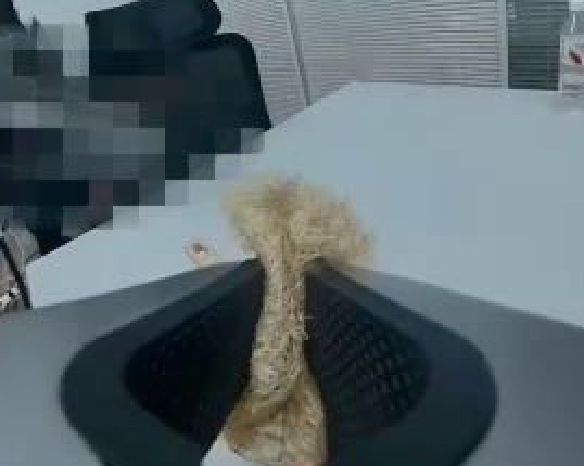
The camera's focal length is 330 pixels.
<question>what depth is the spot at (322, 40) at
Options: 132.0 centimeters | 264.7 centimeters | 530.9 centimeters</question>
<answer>132.0 centimeters</answer>
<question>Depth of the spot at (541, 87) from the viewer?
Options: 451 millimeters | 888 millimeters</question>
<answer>888 millimeters</answer>
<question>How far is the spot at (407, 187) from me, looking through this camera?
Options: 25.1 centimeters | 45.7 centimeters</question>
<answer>45.7 centimeters</answer>
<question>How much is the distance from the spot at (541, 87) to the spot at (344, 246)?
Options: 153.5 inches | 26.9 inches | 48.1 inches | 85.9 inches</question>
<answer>48.1 inches</answer>
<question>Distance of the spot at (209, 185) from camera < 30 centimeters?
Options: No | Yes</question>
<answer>No</answer>
